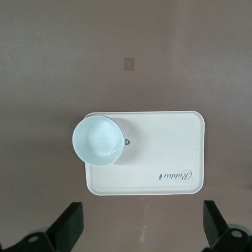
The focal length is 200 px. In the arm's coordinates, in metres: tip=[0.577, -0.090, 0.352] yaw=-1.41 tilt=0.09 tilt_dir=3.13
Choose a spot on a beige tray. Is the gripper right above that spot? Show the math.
Beige tray: at (160, 152)
Going straight down, the gripper lands at: (155, 128)
Error right in the image ≈ 0.014 m
Error up in the image ≈ -0.064 m
Image right, in the arm's axes = (cos(yaw), sin(yaw)) = (cos(-1.41), sin(-1.41)) = (0.160, -0.987)
Image up, in the arm's axes = (-sin(yaw), cos(yaw)) = (0.987, 0.160)
Move = error right × image right + error up × image up = 0.014 × (0.160, -0.987) + (-0.064) × (0.987, 0.160) = (-0.061, -0.024) m
Target = tip + move = (0.577, -0.090) + (-0.061, -0.024) = (0.516, -0.114) m
Length of the move = √((-0.061)² + (-0.024)²) = 0.066 m
Lined up (within 0.02 m)? 0.066 ≥ 0.02, so no
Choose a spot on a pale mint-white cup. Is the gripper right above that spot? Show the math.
Pale mint-white cup: at (99, 140)
Going straight down, the gripper lands at: (155, 128)
Error right in the image ≈ -0.140 m
Error up in the image ≈ -0.026 m
Image right, in the arm's axes = (cos(yaw), sin(yaw)) = (cos(-1.41), sin(-1.41)) = (0.160, -0.987)
Image up, in the arm's axes = (-sin(yaw), cos(yaw)) = (0.987, 0.160)
Move = error right × image right + error up × image up = -0.140 × (0.160, -0.987) + (-0.026) × (0.987, 0.160) = (-0.048, 0.134) m
Target = tip + move = (0.577, -0.090) + (-0.048, 0.134) = (0.529, 0.044) m
Length of the move = √((-0.048)² + 0.134²) = 0.142 m
Lined up (within 0.02 m)? 0.142 ≥ 0.02, so no
